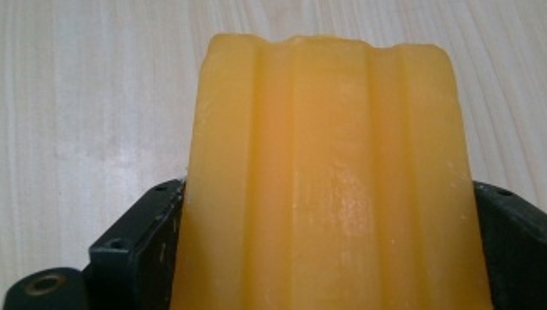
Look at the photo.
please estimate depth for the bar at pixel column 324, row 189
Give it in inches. 3.2 inches
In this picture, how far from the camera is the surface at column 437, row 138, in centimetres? 8.7 centimetres
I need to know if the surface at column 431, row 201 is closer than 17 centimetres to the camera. Yes
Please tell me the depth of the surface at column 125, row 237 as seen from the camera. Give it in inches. 2.6 inches
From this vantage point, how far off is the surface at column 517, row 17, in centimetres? 23.8 centimetres
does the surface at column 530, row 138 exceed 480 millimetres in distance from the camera No
